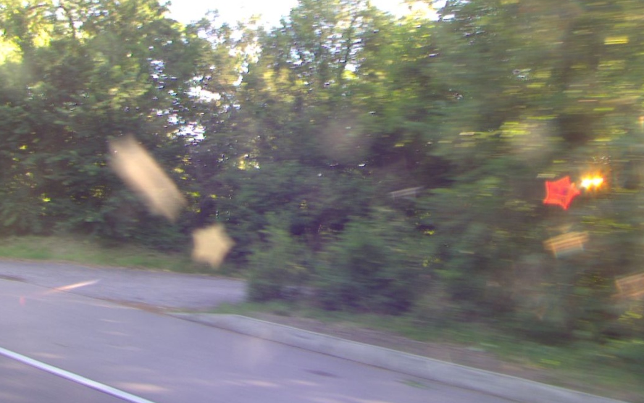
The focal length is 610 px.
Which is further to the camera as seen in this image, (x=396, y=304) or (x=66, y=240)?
(x=66, y=240)

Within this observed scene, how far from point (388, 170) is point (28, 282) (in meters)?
12.4

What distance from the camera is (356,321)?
1139 cm

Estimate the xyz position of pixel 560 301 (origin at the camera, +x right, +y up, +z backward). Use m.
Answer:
(4.22, -1.71, -11.01)

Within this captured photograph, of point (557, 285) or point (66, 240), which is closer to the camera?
point (557, 285)

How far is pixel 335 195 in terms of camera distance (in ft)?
64.8

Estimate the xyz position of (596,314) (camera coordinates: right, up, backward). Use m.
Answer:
(4.71, -1.90, -10.72)

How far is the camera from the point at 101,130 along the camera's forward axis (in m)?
20.9

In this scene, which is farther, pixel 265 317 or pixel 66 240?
pixel 66 240

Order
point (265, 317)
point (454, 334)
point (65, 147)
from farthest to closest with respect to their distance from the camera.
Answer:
point (65, 147) > point (265, 317) > point (454, 334)

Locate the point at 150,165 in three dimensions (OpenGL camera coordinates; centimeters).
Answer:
(-622, 124, -2182)

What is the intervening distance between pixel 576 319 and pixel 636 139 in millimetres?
4844

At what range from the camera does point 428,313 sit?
35.1 ft

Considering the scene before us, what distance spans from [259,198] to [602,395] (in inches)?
521

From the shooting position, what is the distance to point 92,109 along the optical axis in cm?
1990

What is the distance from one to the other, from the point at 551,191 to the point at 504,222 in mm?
1306

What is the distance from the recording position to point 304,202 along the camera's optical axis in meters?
19.2

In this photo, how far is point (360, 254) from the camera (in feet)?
39.5

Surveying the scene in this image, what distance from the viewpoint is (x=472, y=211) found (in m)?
13.1

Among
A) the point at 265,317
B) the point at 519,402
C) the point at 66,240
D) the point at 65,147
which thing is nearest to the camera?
the point at 519,402

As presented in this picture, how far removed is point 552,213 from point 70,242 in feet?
52.0

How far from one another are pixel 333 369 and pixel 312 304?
11.6ft

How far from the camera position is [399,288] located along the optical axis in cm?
1211
